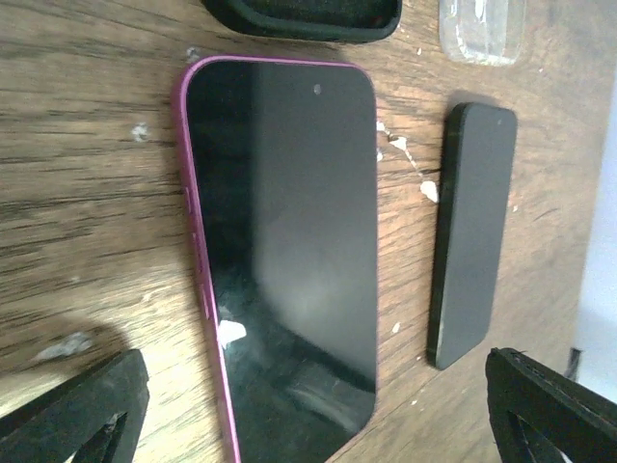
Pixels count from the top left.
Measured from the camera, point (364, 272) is 15 cm away.
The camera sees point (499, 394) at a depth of 9 cm.
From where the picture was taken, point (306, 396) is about 13 cm away.
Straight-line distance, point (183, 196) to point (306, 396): 8 cm.
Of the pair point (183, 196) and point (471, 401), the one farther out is point (471, 401).
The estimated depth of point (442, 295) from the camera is 20 cm.
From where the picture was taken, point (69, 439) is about 7 cm away.
